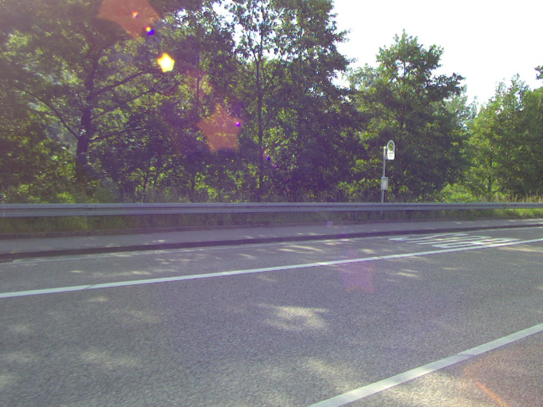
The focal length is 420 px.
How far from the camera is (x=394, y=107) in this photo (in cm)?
1982

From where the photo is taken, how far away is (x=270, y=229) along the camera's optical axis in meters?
13.1

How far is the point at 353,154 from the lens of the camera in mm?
23681

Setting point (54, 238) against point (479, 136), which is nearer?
point (54, 238)

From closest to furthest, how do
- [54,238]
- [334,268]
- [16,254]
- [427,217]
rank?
[334,268] < [16,254] < [54,238] < [427,217]

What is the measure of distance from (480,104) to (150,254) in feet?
86.5

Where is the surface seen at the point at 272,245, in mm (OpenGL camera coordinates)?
(39, -1064, -11103)

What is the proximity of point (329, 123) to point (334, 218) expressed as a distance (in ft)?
26.3

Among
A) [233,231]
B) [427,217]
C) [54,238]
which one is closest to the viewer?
[54,238]

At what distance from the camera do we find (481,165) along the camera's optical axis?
3031cm

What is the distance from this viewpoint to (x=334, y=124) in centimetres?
1957

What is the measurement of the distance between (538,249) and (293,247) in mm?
6744

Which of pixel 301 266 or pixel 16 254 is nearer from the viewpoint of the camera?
pixel 301 266

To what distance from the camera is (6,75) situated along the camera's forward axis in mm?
12469

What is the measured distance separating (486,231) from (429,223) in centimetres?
213

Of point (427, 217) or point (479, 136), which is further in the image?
point (479, 136)

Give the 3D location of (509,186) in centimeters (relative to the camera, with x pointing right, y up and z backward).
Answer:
(1519, 103, -2551)

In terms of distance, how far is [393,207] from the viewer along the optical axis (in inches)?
666

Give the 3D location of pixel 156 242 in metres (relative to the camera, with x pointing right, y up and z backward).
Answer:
(-2.85, -0.92, -10.67)

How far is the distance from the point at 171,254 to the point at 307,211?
6.60 metres

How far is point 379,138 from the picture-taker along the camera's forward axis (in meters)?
19.9

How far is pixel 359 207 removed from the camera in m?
16.1

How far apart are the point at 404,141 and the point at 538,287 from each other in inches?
549
